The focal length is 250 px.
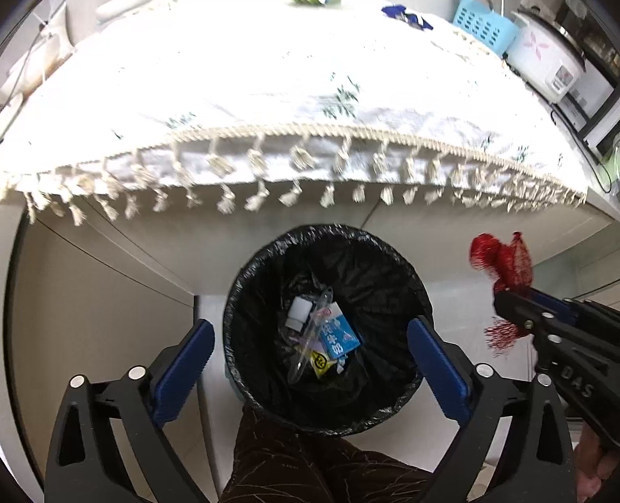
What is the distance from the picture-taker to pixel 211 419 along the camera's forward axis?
2.353 ft

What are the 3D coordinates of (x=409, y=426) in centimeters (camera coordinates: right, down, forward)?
(42.9, 74.7, 79.6)

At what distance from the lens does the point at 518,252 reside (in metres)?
0.130

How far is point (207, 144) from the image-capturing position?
0.486 feet

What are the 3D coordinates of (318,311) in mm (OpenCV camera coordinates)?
(17, 125, 506)

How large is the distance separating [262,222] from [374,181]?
0.180m

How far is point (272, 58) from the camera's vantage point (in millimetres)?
141

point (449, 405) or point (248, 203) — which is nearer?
point (449, 405)

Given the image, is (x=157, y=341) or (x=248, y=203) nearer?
(x=248, y=203)

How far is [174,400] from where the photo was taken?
0.065 metres

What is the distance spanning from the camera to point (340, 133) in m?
0.158

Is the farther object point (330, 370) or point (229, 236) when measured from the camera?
point (330, 370)

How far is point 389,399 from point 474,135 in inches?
12.87

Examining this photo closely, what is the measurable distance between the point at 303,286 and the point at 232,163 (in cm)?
34.4

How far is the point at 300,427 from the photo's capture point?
0.244 meters

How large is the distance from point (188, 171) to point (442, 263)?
2.263 feet

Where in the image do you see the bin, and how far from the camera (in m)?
(392, 281), 0.361 m

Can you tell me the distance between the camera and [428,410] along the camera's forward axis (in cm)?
82.6

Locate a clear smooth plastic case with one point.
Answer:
[312,336]

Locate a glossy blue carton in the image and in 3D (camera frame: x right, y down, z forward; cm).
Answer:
[337,338], at (5.7, 17.9, 48.4)
